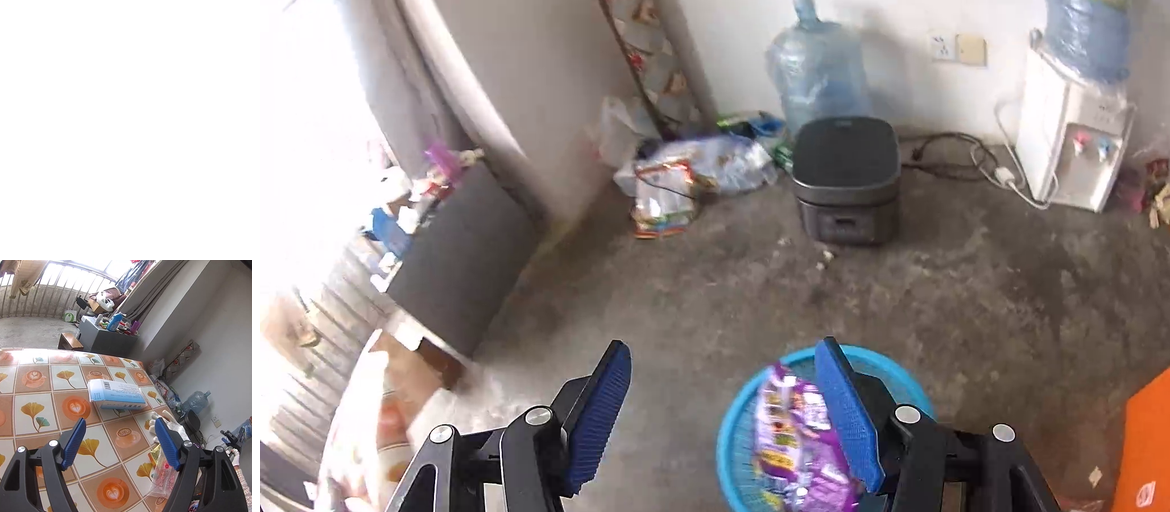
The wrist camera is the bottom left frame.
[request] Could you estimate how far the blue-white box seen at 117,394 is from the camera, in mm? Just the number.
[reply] 297
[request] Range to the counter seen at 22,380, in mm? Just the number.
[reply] 203
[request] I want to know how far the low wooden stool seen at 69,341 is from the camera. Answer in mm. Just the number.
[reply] 933
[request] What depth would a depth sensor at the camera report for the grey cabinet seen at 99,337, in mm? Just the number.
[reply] 932
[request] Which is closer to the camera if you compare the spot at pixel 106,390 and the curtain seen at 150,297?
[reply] spot at pixel 106,390
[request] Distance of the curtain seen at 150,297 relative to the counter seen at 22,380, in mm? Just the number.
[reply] 1492
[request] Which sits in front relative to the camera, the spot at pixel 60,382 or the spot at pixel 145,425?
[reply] spot at pixel 60,382
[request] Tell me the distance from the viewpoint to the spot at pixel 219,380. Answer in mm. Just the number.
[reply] 1204
